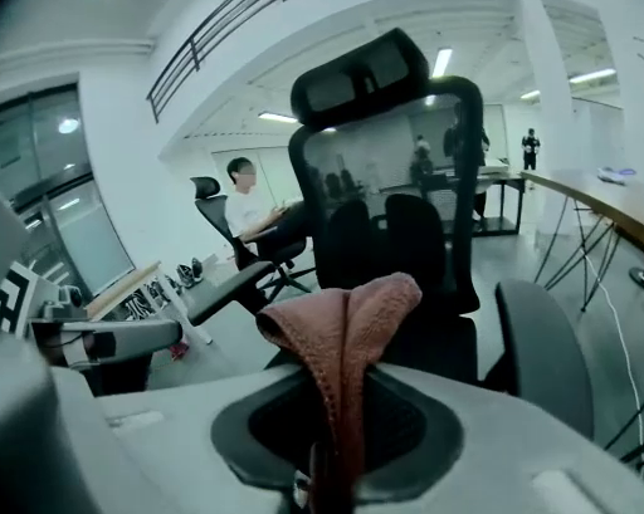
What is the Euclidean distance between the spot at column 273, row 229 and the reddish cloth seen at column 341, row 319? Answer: 1193 mm
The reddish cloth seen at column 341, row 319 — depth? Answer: 96 mm
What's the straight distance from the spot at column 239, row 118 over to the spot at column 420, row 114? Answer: 4291 mm
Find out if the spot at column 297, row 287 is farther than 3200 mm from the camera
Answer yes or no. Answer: No
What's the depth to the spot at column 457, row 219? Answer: 341 mm
